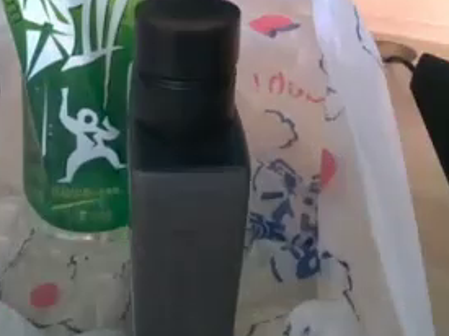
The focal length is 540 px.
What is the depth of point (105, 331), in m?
0.224
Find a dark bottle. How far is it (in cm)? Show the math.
Pixel: (188, 144)
Edge pixels: (131, 174), (248, 174)
Size in pixels = 248 - 131 = 117 px
Real size ≈ 3.4 cm
Distance = focal length × real size / size in pixels = 540 × 3.4 / 117 = 15.7 cm
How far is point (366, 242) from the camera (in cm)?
21.1
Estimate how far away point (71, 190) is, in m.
0.250
